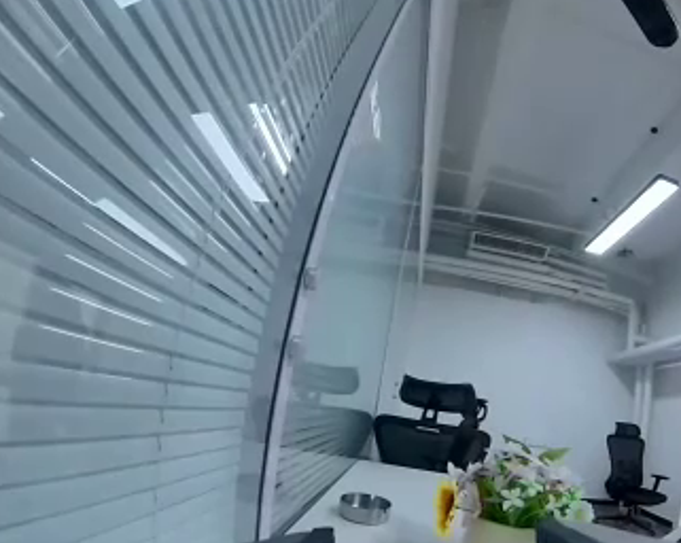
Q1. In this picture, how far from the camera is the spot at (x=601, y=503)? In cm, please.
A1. 234 cm

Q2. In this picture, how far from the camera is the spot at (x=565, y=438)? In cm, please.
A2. 284 cm

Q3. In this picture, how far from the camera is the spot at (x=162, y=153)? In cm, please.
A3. 23 cm

